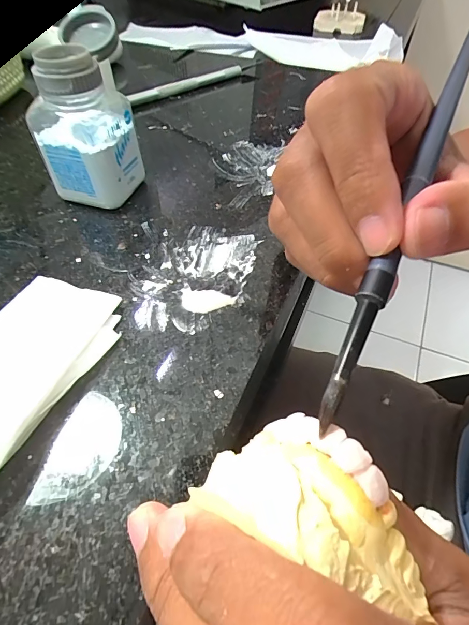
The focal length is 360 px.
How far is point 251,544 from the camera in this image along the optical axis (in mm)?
69

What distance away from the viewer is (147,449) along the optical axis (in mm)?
122

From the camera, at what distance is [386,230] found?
0.102 metres

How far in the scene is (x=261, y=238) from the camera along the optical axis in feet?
0.623

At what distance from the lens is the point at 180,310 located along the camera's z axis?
0.159 meters

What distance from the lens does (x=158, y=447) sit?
12.2 centimetres

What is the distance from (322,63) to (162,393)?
49.2 centimetres

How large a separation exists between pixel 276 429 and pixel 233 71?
1.121ft

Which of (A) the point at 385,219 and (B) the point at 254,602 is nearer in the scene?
(B) the point at 254,602

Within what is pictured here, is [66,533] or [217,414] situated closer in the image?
[66,533]

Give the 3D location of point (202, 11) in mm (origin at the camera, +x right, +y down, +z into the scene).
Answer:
(-54, -500, 598)

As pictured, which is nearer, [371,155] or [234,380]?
[371,155]

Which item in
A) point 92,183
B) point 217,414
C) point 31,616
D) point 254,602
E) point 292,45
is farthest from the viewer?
point 292,45

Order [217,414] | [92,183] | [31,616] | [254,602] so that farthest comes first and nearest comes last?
[92,183]
[217,414]
[31,616]
[254,602]

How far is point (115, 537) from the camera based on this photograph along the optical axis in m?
0.106

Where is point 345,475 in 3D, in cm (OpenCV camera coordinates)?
(2.6, 3.9, 8.6)

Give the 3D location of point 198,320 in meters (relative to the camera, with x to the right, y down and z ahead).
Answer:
(-0.016, 0.003, 0.156)

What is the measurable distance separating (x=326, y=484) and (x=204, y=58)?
444 millimetres

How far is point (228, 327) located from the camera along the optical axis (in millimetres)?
154

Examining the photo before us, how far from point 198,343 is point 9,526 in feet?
0.275

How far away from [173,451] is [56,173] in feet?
0.518

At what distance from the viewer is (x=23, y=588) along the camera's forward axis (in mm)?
99
